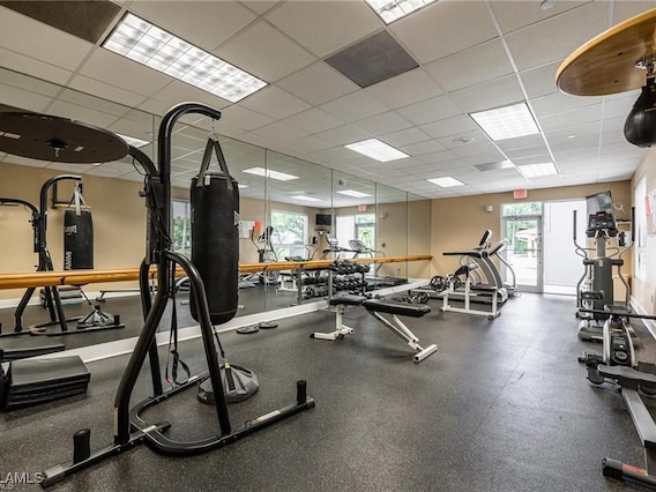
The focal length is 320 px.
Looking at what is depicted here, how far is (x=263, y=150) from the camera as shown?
227 inches

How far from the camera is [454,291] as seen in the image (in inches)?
312

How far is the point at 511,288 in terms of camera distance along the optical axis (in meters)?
8.11

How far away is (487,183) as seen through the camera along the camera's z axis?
8.07 meters

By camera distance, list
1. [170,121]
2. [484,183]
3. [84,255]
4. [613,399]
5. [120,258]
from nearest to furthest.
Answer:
[170,121] → [613,399] → [84,255] → [120,258] → [484,183]

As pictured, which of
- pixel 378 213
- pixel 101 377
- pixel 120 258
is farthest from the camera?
pixel 378 213

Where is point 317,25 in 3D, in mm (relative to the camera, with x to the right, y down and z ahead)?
(-83, -1712, 2476)

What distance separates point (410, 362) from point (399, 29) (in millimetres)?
3134

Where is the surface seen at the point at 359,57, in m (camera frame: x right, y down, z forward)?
(0.29, -1.71, 2.87)

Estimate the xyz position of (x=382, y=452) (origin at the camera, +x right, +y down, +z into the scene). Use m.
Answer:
(0.33, 1.24, 1.91)

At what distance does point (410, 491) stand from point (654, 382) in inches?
84.3

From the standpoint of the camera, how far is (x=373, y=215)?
1065 cm

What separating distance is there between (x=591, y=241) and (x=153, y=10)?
9816 millimetres

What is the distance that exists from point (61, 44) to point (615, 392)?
5564 mm

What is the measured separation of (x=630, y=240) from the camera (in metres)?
5.17

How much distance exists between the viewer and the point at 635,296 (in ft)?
20.9

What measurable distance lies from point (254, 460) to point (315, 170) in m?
6.01

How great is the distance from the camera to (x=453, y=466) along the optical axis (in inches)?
70.4

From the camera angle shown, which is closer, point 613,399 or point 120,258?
point 613,399

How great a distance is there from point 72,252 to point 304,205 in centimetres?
610

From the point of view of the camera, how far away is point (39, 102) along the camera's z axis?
3786mm

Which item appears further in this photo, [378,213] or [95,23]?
[378,213]

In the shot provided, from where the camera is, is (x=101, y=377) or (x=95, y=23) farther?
(x=101, y=377)
